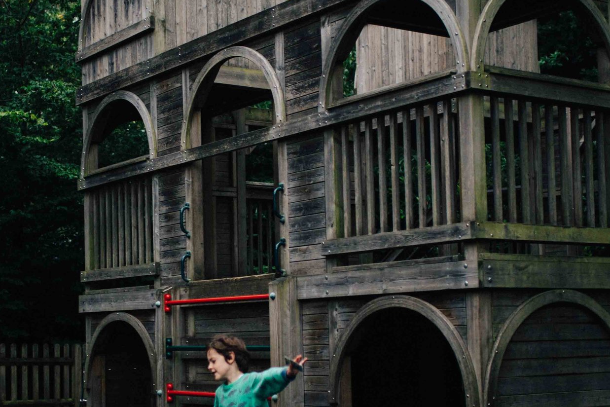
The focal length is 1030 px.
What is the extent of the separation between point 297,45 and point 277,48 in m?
0.27

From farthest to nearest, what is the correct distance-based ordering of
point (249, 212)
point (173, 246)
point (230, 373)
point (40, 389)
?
point (40, 389), point (249, 212), point (173, 246), point (230, 373)

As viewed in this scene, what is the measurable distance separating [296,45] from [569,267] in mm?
3257

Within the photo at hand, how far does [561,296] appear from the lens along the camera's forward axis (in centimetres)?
838

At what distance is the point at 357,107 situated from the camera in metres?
9.00

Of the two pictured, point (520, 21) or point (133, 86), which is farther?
point (133, 86)

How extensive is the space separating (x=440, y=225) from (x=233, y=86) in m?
4.42

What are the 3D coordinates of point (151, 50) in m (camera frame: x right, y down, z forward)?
(-1.78, -1.76, 11.96)

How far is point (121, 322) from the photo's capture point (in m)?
12.2

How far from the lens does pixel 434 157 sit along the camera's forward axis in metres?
8.30

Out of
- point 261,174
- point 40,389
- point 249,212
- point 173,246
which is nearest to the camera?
point 173,246

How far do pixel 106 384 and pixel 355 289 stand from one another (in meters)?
4.89

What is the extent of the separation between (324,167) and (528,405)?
276 cm

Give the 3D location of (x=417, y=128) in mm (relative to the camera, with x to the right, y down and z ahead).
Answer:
(893, -594, 8436)

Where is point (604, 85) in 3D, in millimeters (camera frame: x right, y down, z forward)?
(2534, -989, 9095)

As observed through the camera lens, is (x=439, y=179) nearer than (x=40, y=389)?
Yes

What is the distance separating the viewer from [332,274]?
9.04 metres

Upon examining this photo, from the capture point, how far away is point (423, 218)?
8370 mm

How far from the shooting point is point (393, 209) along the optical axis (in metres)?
8.60

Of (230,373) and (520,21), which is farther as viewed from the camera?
(520,21)

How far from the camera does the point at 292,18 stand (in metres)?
9.75

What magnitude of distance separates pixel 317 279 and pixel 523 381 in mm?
2039

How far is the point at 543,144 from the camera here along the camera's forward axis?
15.4 meters
